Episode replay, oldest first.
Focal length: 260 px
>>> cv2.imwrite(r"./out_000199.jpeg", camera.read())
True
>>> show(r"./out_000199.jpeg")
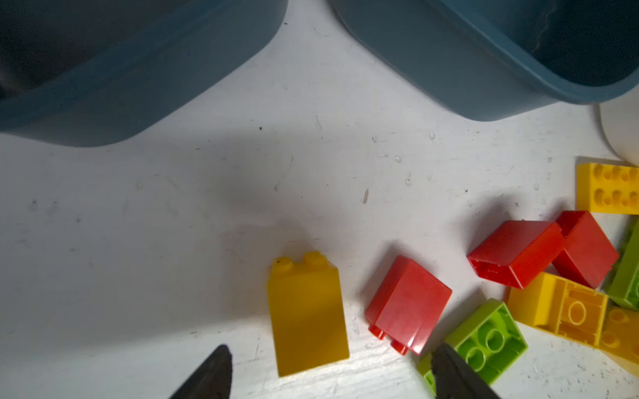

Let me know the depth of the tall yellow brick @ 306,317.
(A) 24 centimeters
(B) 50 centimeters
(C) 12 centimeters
C

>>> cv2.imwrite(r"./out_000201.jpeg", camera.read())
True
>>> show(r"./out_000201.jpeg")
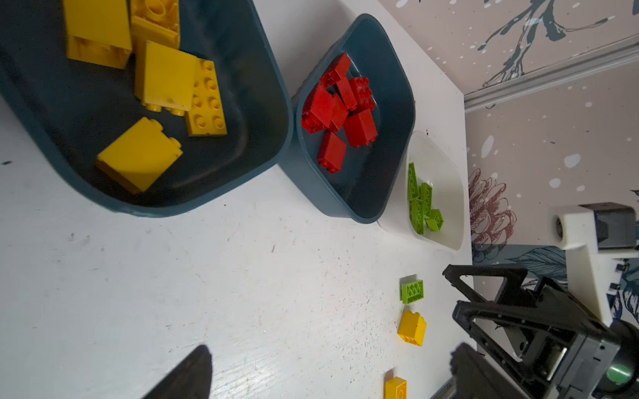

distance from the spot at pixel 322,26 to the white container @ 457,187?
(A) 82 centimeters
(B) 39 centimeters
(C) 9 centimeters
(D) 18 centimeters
B

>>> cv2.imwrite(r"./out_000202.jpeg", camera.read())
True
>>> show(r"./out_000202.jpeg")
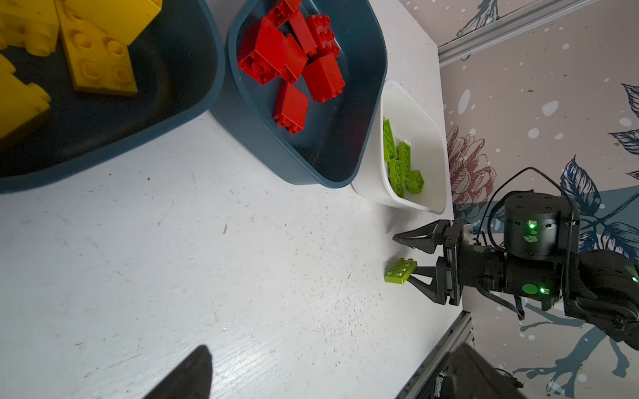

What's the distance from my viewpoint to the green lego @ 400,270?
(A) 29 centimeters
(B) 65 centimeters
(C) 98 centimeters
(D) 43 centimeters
D

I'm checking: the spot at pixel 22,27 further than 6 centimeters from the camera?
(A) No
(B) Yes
B

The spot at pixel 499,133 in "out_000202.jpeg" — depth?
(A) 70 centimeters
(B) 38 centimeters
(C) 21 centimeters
A

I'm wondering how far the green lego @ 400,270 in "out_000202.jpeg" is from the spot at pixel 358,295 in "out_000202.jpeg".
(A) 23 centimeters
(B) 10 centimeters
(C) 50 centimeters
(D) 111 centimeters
B

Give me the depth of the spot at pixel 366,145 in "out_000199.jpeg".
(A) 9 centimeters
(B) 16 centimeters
B

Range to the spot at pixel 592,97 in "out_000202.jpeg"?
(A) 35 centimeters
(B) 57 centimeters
B

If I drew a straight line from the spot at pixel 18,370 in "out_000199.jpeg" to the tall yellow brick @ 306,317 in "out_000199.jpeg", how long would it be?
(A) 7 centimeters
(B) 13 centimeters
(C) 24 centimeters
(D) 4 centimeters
B

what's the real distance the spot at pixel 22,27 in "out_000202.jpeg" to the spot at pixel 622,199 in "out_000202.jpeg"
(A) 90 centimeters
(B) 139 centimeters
A

